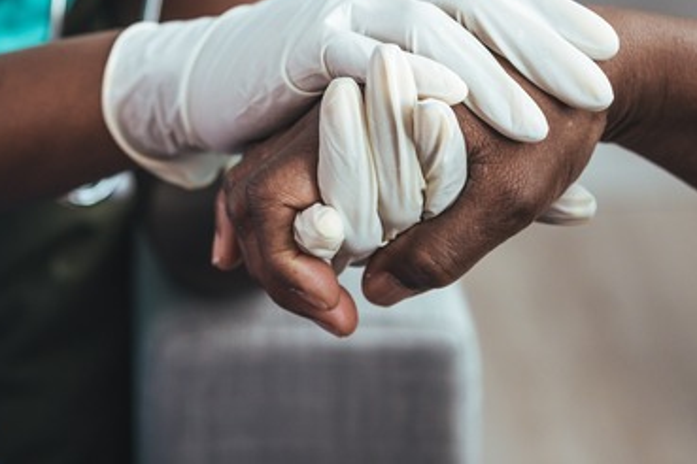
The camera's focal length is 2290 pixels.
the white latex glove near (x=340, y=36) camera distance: 871 mm
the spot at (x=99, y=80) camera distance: 946 mm
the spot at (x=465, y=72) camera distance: 854 mm
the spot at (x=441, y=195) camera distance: 860 mm
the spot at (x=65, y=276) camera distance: 1178 mm
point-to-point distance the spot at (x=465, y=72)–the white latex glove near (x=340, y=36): 51 mm
